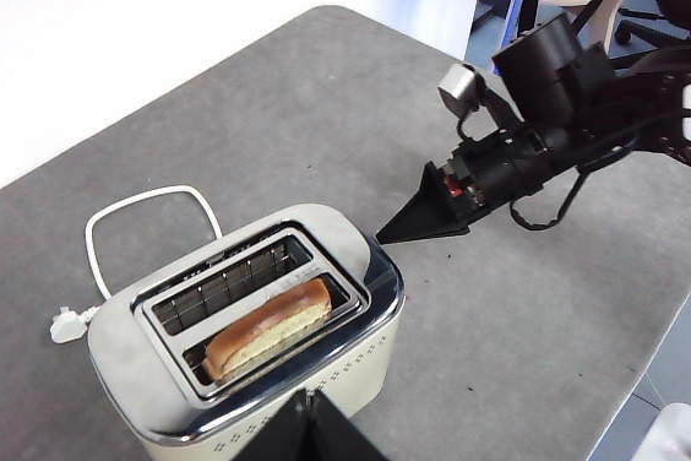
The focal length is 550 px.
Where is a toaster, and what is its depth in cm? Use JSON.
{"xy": [150, 334], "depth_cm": 43.4}
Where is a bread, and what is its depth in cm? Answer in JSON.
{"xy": [303, 305], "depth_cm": 41.0}
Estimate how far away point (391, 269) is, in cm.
47.5
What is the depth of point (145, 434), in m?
0.39
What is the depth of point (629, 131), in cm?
45.7
